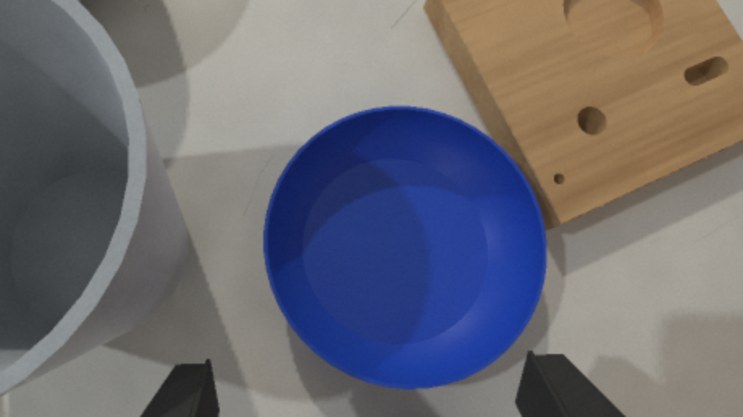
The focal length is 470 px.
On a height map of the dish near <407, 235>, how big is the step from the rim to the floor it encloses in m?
around 0.018 m
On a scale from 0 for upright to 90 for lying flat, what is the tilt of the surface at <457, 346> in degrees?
around 43°
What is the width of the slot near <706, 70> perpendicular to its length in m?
around 0.008 m
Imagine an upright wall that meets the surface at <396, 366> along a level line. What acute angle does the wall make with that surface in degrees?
around 39°
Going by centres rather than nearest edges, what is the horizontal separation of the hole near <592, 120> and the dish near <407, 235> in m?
around 0.085 m
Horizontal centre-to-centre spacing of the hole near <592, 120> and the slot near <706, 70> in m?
around 0.052 m
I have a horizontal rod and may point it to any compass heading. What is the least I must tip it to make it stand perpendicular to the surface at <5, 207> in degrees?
around 9°
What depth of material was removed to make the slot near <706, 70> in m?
around 0.010 m
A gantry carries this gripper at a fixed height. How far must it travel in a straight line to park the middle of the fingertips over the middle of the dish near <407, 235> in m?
around 0.044 m
